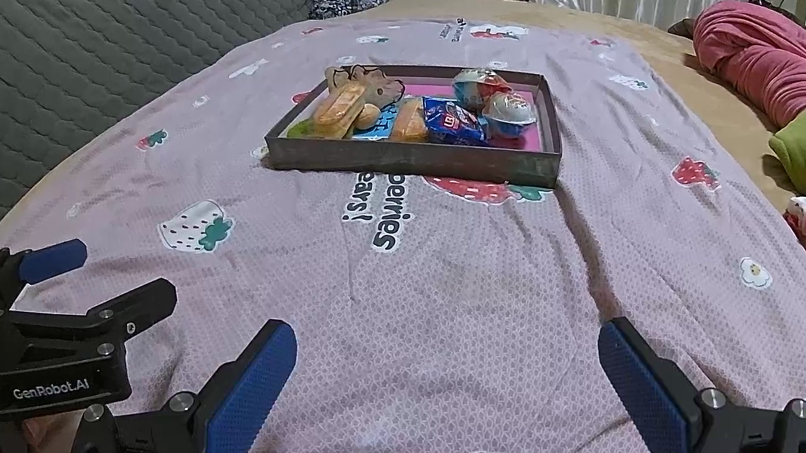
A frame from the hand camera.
Between the pink blanket at (736, 53) and the blue snack packet, the more distant from the lens is the pink blanket.
The blue snack packet is approximately 59 mm in width.
